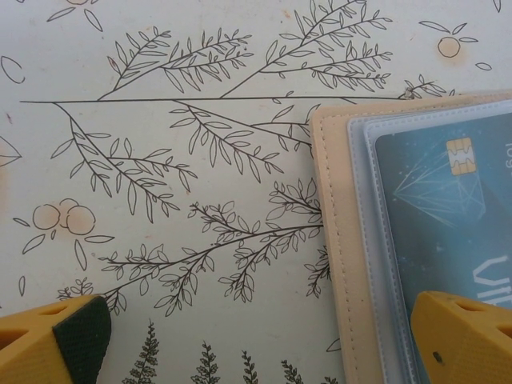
- Sideways move to line up with the gold chip, please.
- Looks like 61 millimeters to the right.
- Along the approach vector, what's the offset from the TCP to the gold chip?
- Close to 23 millimeters.
